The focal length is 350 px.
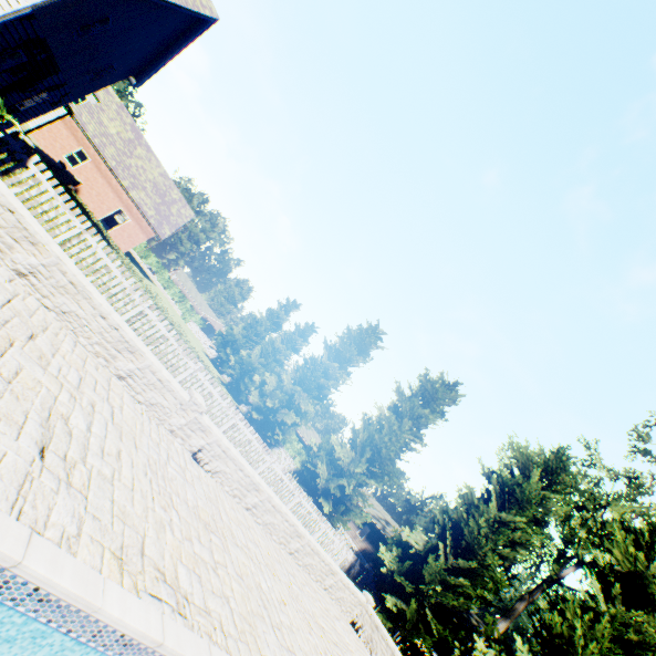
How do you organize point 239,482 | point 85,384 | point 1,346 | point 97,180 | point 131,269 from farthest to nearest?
point 97,180, point 131,269, point 239,482, point 85,384, point 1,346

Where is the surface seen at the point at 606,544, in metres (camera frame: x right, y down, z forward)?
(9.84, 7.67, 12.64)

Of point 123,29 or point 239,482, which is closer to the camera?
point 239,482

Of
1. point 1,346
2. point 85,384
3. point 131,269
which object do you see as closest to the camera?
point 1,346

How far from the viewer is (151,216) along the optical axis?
3147cm

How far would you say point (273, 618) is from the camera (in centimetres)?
636

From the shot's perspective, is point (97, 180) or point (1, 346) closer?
point (1, 346)

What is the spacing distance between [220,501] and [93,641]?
5.21 metres

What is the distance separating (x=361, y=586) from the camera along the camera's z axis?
1820cm

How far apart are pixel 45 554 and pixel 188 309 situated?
264 ft

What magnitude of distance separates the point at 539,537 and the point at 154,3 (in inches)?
1055

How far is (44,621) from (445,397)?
2103 cm

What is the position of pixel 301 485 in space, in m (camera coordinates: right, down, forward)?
(-1.46, 8.52, 19.13)

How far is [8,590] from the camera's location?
265 centimetres

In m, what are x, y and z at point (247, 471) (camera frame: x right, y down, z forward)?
(-2.12, 3.76, 9.21)

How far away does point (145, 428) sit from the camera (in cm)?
686

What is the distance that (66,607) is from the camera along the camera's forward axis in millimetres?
2902

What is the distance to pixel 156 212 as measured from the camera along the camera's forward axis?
32.3 metres

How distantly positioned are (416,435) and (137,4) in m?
23.9

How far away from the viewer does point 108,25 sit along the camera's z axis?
1426 centimetres

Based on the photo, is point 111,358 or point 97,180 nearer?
point 111,358

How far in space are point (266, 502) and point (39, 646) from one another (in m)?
7.31

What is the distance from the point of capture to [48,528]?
3.07 meters
